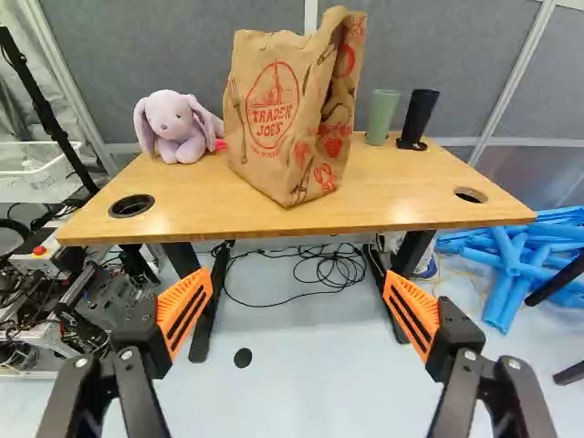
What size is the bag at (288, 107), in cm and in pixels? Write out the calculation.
Physical size ≈ 33.9 cm
Endpoints: (277, 202), (298, 35)
Size in pixels = sqrt((298 - 277)^2 + (202 - 35)^2) = 168 px
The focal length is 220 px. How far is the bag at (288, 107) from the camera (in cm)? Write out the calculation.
Depth = focal length * physical size / size in pixels = 220 * 33.9 / 168 = 44.4 cm
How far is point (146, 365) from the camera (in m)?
0.102
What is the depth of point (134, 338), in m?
0.107
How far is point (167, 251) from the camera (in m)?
0.708
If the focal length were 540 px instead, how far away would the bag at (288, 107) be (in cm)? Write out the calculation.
Depth = focal length * physical size / size in pixels = 540 * 33.9 / 168 = 109.0 cm
